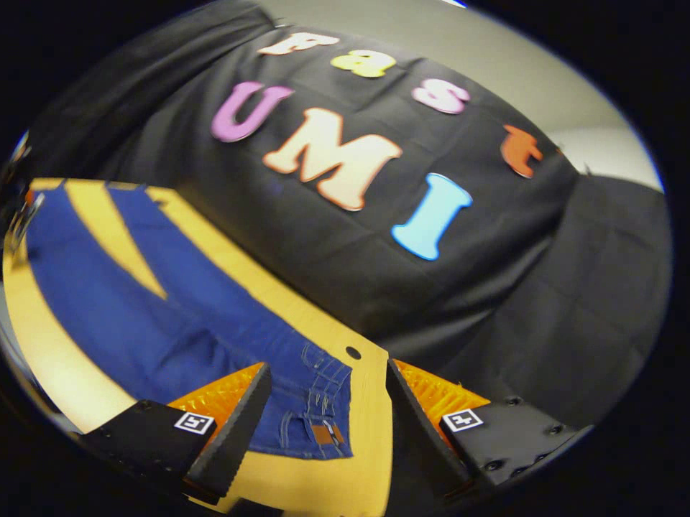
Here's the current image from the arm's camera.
**Q: distance between the waist at (323, 402) and the jeans at (157, 317)? No need to be exact. Tell me briefly.**
15in

**Answer this for the image: pixel (421, 195) closer to the camera than the jeans at (157, 317)? Answer yes or no.**
no

**Camera-to-waist at (323, 402) range? No need to be exact. Tell me briefly.**
15in or so.

**Judging by depth only, is pixel (210, 177) nearer to the viewer than pixel (147, 313)? Answer yes or no.**
no

**Does pixel (147, 179) fall at a range of less than 10in from the camera? Answer yes or no.**
no

